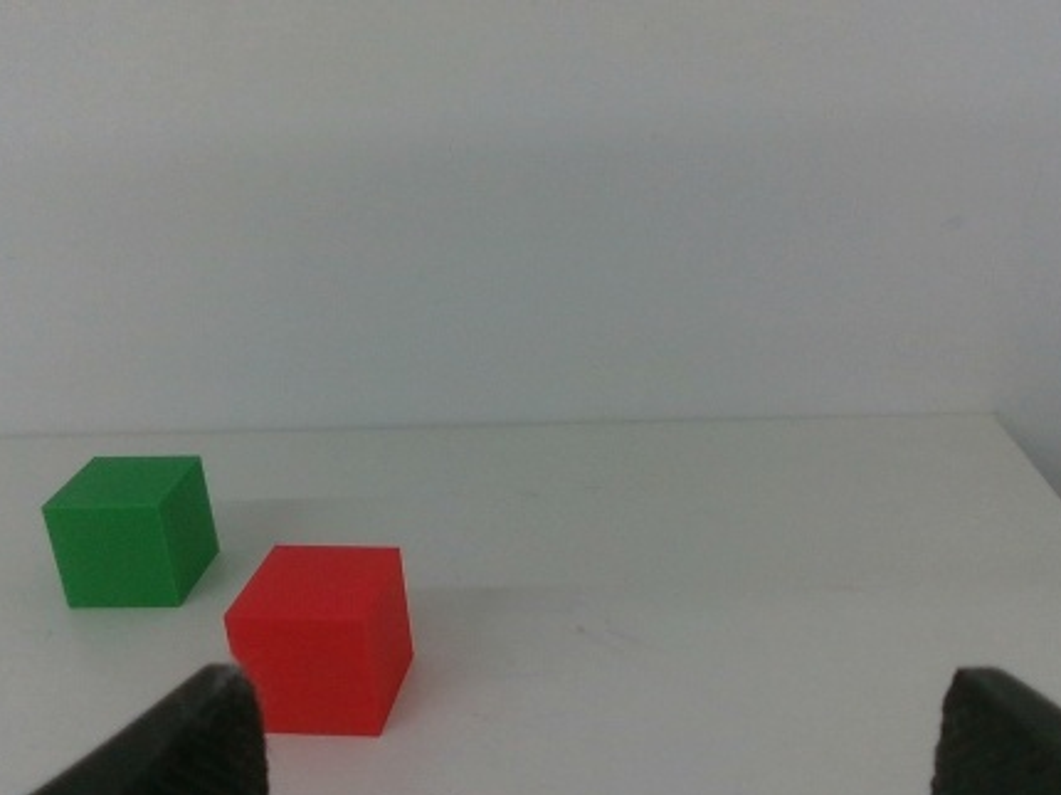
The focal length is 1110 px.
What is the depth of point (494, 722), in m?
0.405
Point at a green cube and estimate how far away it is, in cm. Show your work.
Location: (132, 527)
Edge pixels: (48, 532), (213, 532)
Size in the image = 213 - 48 = 165 px
Real size ~ 7.1 cm
Distance from the camera = focal length * real size / size in the image = 1110 * 7.1 / 165 = 47.8 cm
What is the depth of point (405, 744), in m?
0.395
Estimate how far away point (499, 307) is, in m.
0.628
